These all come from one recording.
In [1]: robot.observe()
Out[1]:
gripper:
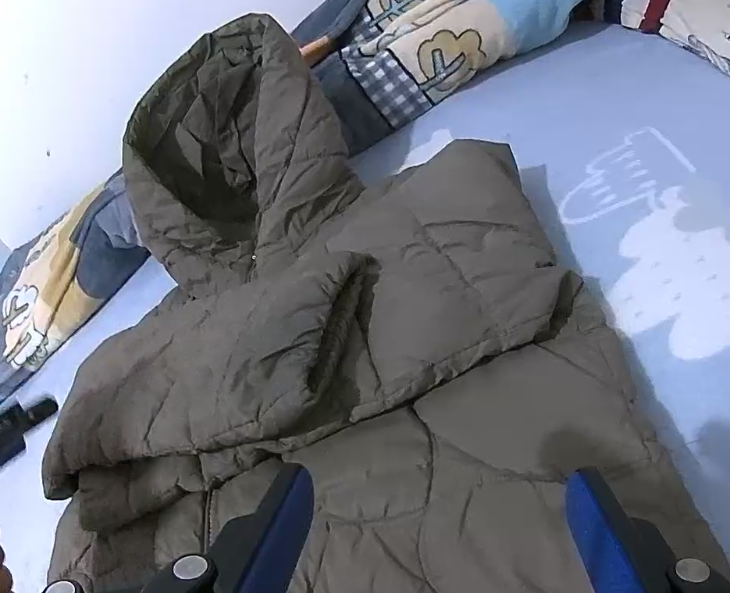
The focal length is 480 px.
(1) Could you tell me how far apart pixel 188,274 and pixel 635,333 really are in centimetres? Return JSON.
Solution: {"estimate_cm": 42.5}
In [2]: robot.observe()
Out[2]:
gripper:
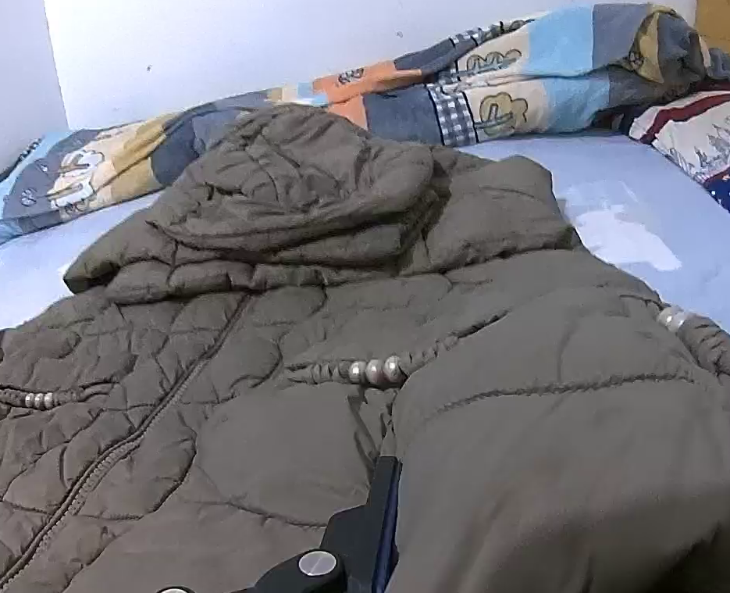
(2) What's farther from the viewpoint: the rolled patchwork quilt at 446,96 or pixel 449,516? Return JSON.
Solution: {"estimate": "rolled patchwork quilt at 446,96"}
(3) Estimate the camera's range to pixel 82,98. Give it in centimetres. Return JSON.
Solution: {"estimate_cm": 126.5}
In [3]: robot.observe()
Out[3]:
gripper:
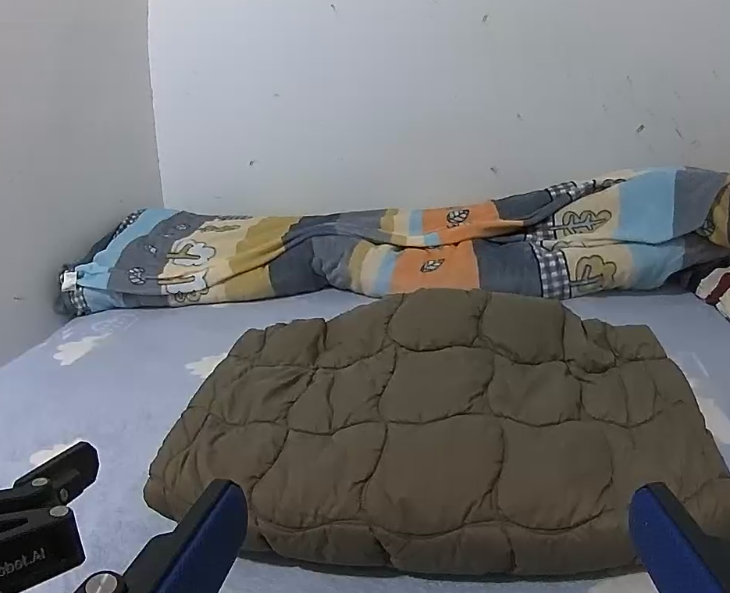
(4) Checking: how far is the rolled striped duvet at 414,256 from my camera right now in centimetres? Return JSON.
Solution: {"estimate_cm": 94.8}
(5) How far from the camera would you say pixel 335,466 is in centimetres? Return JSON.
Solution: {"estimate_cm": 37.4}
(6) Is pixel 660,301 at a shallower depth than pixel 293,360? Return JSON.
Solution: {"estimate": false}
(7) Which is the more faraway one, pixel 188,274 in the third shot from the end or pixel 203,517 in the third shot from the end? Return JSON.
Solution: {"estimate": "pixel 188,274 in the third shot from the end"}
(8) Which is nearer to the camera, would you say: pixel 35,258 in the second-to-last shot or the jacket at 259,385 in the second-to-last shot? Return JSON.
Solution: {"estimate": "jacket at 259,385 in the second-to-last shot"}
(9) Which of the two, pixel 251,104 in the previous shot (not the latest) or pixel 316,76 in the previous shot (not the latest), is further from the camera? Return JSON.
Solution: {"estimate": "pixel 316,76 in the previous shot (not the latest)"}
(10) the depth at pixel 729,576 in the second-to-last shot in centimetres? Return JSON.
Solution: {"estimate_cm": 4.8}
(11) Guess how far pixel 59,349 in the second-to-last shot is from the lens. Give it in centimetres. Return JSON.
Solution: {"estimate_cm": 35.7}
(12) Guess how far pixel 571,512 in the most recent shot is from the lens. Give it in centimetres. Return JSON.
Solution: {"estimate_cm": 30.1}
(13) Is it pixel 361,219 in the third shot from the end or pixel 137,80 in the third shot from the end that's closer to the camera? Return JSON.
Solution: {"estimate": "pixel 361,219 in the third shot from the end"}
